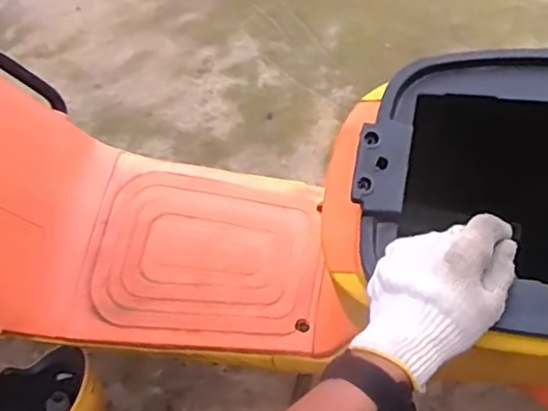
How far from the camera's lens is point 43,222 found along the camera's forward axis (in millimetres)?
862

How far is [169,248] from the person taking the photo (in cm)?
89.6

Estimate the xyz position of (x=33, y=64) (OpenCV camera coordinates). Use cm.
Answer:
(-47.9, -28.4, 144.0)

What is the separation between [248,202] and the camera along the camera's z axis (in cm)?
90.6

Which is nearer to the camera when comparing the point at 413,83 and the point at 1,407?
the point at 413,83

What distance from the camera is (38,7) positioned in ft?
5.258

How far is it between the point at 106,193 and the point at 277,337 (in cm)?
31.8

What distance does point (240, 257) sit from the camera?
0.874 meters

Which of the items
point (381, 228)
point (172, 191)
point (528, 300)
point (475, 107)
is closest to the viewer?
point (528, 300)

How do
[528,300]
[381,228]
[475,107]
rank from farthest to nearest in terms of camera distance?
1. [475,107]
2. [381,228]
3. [528,300]

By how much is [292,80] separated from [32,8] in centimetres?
64.2

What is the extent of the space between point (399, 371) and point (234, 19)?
125.5 cm

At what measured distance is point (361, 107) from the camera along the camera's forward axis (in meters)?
0.586

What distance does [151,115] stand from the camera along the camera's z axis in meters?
1.383

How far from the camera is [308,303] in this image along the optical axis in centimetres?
82.0

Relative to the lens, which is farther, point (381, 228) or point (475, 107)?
point (475, 107)

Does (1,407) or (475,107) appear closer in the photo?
(475,107)

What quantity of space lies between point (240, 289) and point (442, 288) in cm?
46.7

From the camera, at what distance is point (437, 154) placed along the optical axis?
2.638 ft

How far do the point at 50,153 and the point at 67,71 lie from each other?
0.640 meters

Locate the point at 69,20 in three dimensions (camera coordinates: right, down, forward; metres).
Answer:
(-0.442, -0.412, 1.564)

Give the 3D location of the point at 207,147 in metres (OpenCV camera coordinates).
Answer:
(-0.127, -0.118, 1.360)

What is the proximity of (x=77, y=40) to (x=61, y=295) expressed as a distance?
813 millimetres
